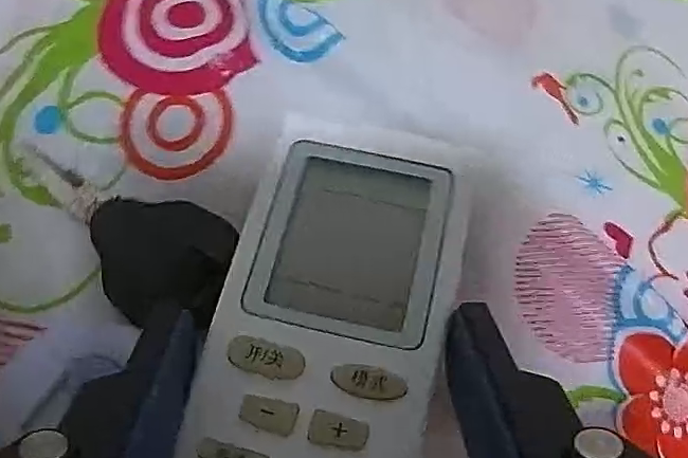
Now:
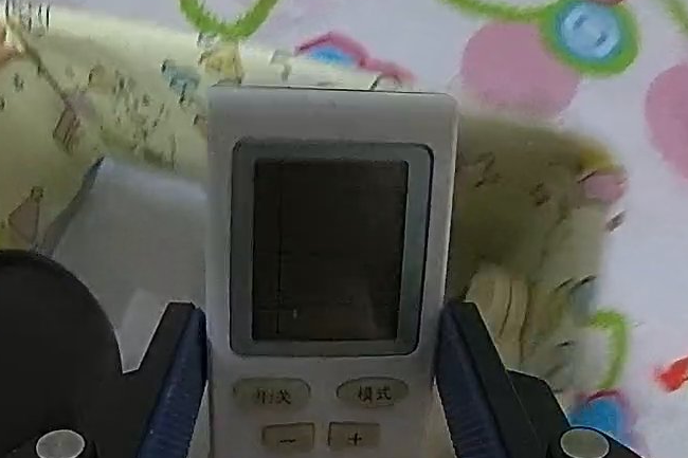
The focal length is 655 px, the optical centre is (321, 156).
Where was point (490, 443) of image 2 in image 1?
on the gripper
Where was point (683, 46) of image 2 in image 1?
out of view
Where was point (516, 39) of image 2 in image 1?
out of view
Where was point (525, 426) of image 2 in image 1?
on the gripper
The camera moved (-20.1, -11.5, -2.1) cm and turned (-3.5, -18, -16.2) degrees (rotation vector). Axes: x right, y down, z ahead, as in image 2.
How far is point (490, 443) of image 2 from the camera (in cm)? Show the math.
Match in image 1: it moves with the camera, so can't triangulate
Depth ≈ 8.2 cm
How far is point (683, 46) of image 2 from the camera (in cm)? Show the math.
Match in image 1: out of view, so can't triangulate
Depth ≈ 27.5 cm
